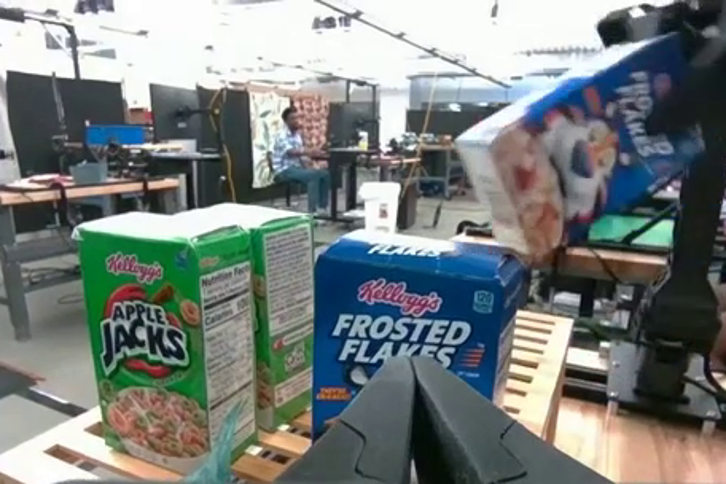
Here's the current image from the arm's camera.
**Question:** If arms enter from the left and right edges of the photo and the nearer arm always does the grasp, should the right arm take the green cereal box at (164, 269)?
**Answer:** No

**Question:** To slide the green cereal box at (164, 269) toward the centre of the photo, which side of it should you push on, left or right?
**Answer:** Left

